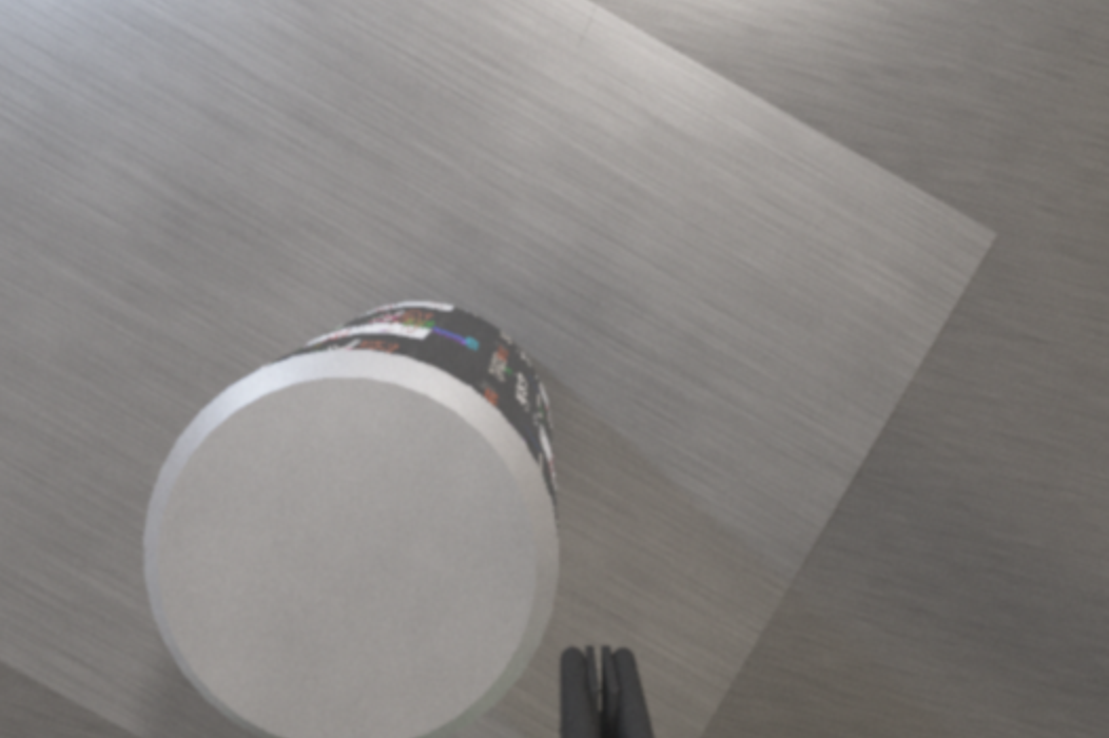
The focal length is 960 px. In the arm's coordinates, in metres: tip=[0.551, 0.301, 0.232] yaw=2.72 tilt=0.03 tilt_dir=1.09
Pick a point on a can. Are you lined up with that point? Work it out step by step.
Can: pixel (361, 534)
Spot straight below the gripper: (567, 461)
Error right in the image ≈ -0.039 m
Error up in the image ≈ 0.014 m (as if seen from straight overhead; perspective puts the point's pixel below the landing spot)
Image right, in the arm's axes = (cos(yaw), sin(yaw)) = (cos(2.72), sin(2.72)) = (-0.912, 0.409)
Image up, in the arm's axes = (-sin(yaw), cos(yaw)) = (-0.409, -0.912)
Move = error right × image right + error up × image up = -0.039 × (-0.912, 0.409) + 0.014 × (-0.409, -0.912) = (0.030, -0.029) m
New position = tip + move = (0.551, 0.301) + (0.030, -0.029) = (0.581, 0.272) m
Length of the move = √(0.030² + (-0.029)²) = 0.042 m
Lined up (within 0.02 m)? 0.042 ≥ 0.02, so no
